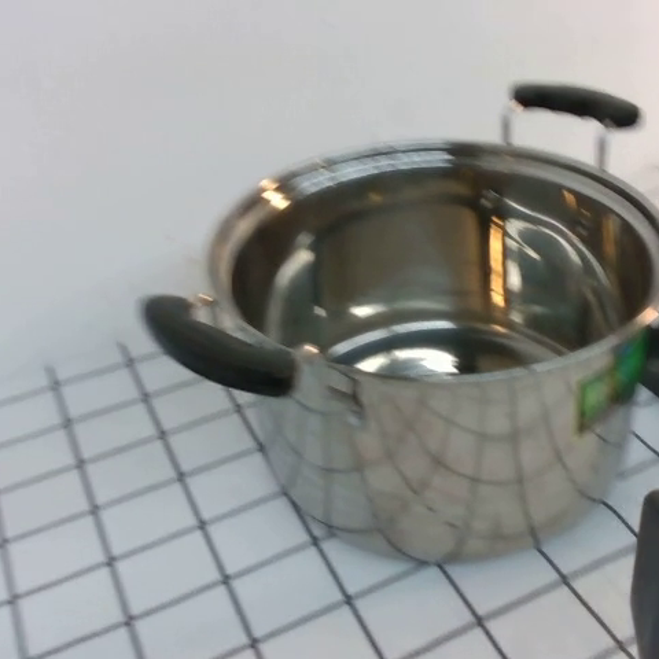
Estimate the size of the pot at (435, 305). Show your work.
True size ≈ 24.1 cm
Opposite edges: (280, 481), (606, 175)
Size in the image = sqrt((606 - 280)^2 + (481 - 175)^2) = 447 px
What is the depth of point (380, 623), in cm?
38.1
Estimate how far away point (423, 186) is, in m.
0.50
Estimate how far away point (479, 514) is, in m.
0.37
